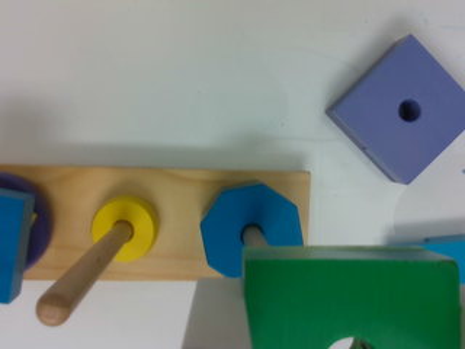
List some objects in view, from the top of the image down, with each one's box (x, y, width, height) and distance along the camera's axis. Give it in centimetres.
blue rectangular block: [327, 35, 138, 150]; 34.8 cm
wooden peg board: [0, 166, 310, 115]; 33.7 cm
purple disc: [0, 172, 52, 97]; 31.8 cm
blue octagonal block: [201, 183, 103, 95]; 31.0 cm
blue rectangular block: [0, 189, 35, 115]; 27.4 cm
yellow ring: [92, 196, 66, 66]; 31.8 cm
green block: [244, 247, 217, 102]; 10.5 cm

